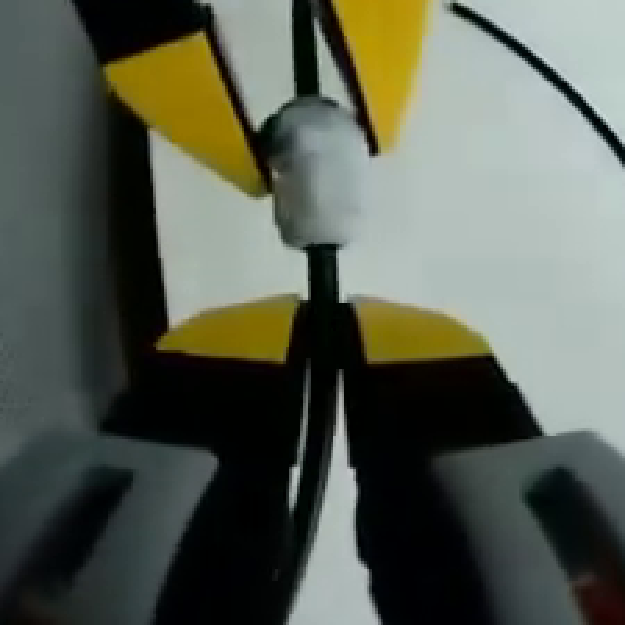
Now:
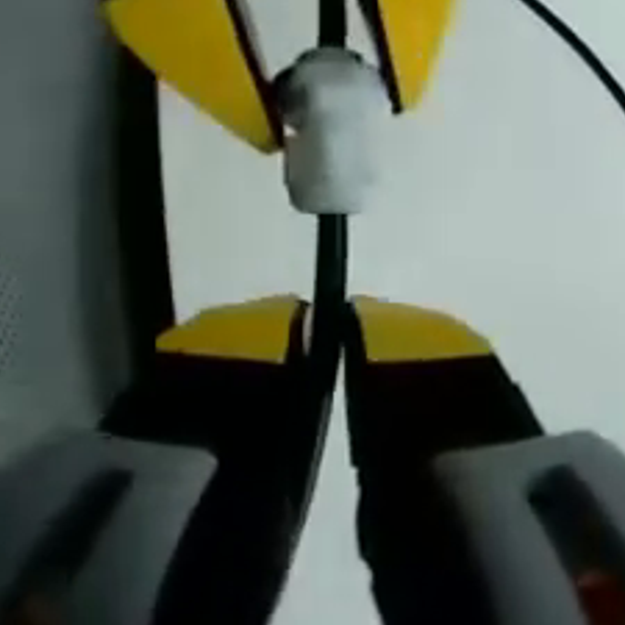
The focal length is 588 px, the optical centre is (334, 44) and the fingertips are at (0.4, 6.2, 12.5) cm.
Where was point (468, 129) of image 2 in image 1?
[448, 157]
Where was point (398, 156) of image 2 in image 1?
[381, 186]
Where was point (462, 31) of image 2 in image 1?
[433, 76]
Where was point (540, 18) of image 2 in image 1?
[514, 53]
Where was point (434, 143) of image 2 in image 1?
[414, 175]
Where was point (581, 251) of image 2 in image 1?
[566, 270]
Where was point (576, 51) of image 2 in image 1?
[551, 82]
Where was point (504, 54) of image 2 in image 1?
[479, 88]
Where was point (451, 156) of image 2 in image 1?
[431, 187]
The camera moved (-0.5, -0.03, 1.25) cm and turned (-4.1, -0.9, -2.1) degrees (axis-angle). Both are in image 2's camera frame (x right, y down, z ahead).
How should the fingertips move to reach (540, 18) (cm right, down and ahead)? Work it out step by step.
In image 1: (514, 53)
Lens distortion: too large to triangulate
Depth: about 34.5 cm
Right of the camera: about 12.6 cm
Down from the camera: about -1.6 cm
Offset = (right, down, depth) - fingertips = (12.6, -1.6, 34.5) - (0.4, 6.2, 12.5) = (12.2, -7.8, 22.0) cm
Would closing now pinch that exact spot? no
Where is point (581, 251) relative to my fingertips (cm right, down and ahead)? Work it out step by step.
In image 1: (566, 270)
Lens distortion: too large to triangulate
Depth: about 26.6 cm
Right of the camera: about 12.5 cm
Down from the camera: about 10.5 cm
Offset = (right, down, depth) - fingertips = (12.5, 10.5, 26.6) - (0.4, 6.2, 12.5) = (12.1, 4.3, 14.1) cm
Would closing now pinch that exact spot? no
